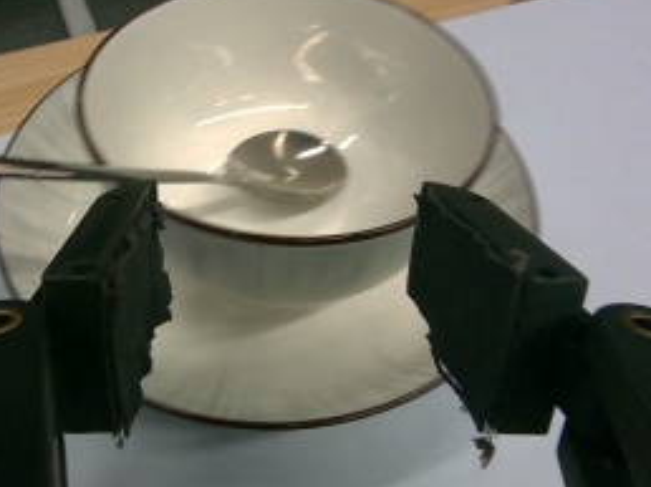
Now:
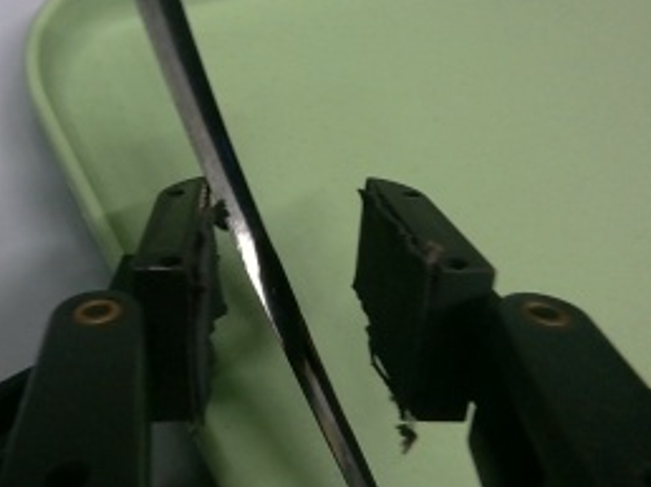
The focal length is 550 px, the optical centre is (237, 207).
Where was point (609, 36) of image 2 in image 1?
out of view
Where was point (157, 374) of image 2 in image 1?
on the gripper
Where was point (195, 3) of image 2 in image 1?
out of view
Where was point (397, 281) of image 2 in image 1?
on the gripper
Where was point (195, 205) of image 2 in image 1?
on the gripper
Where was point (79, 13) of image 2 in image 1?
out of view
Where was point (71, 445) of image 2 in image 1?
on the gripper
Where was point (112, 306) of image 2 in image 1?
on the gripper
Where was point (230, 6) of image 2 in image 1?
out of view
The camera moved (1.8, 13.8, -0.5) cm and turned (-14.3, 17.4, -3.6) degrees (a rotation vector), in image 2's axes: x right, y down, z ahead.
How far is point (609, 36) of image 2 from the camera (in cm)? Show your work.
In image 1: out of view, so can't triangulate
Estimated depth ≈ 21.8 cm
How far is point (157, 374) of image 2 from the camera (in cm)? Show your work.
In image 1: it moves with the camera, so can't triangulate
Estimated depth ≈ 7.6 cm
